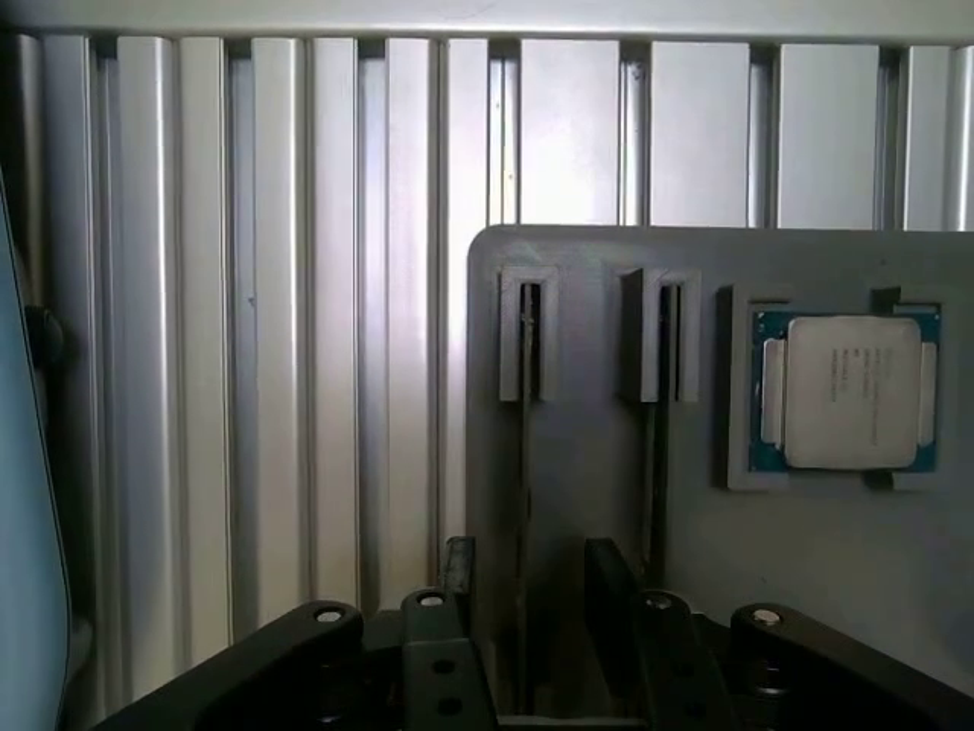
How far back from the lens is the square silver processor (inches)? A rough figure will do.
About 6 in.
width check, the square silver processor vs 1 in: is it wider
Yes.
